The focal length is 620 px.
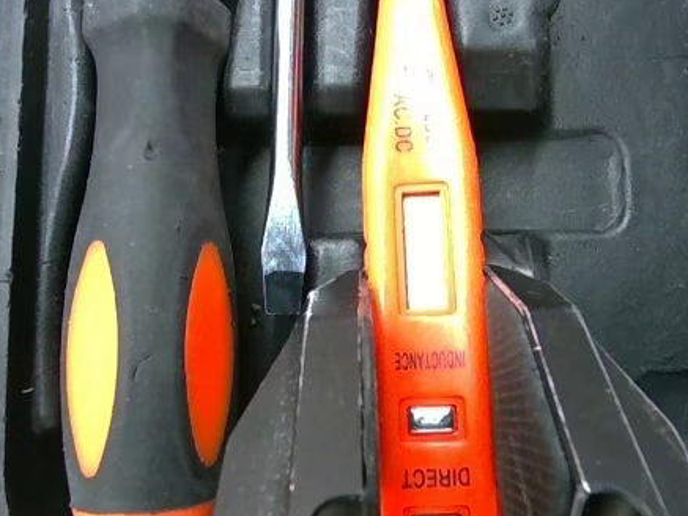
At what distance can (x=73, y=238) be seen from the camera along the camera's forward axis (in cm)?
10.6

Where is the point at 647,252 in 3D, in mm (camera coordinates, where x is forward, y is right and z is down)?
(111, 57, -1)

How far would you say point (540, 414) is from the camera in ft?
0.21

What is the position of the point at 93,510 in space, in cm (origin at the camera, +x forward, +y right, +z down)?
(8.7, -3.4, 3.5)

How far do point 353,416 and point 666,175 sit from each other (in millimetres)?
83

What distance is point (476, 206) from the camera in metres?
0.10

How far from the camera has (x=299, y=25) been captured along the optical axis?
107 mm

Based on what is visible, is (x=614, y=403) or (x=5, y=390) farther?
(x=5, y=390)

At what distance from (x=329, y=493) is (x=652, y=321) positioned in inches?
3.11

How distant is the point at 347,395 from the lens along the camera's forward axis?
67 mm

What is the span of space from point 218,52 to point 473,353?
0.218 ft

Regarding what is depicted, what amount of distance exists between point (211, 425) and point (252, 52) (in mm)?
62

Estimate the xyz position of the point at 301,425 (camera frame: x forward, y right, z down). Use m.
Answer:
(0.065, -0.004, 0.017)

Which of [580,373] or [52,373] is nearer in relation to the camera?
[580,373]

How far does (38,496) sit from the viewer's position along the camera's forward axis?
98 mm

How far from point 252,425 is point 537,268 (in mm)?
60

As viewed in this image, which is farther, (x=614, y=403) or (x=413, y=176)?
(x=413, y=176)

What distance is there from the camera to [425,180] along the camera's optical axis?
9.5 centimetres

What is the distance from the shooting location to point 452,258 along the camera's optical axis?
9.3cm

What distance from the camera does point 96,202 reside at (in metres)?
0.10

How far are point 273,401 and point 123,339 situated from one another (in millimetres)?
29
